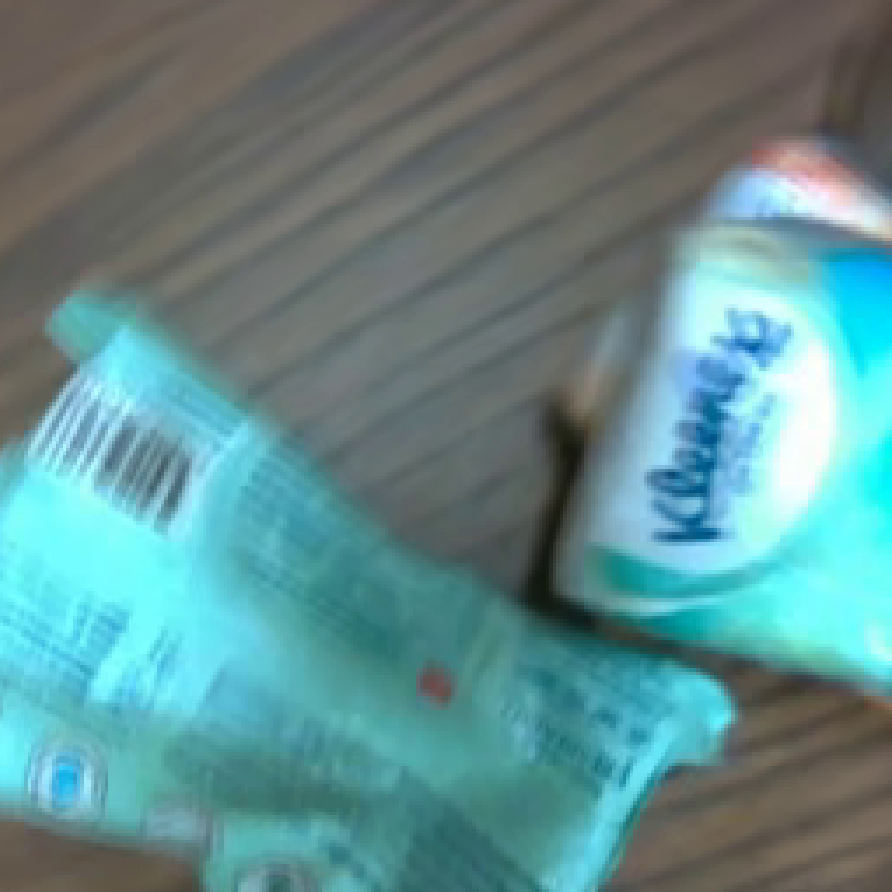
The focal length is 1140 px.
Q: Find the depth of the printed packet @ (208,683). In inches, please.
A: Estimated at 6.7 in.
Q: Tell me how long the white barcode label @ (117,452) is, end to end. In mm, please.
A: Maybe 25 mm.
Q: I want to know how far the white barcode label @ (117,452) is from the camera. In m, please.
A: The camera is 0.174 m from the white barcode label @ (117,452).
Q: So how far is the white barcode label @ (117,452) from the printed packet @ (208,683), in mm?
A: I get 38 mm.
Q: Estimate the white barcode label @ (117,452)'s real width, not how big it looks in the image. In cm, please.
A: I'd estimate 1.4 cm.
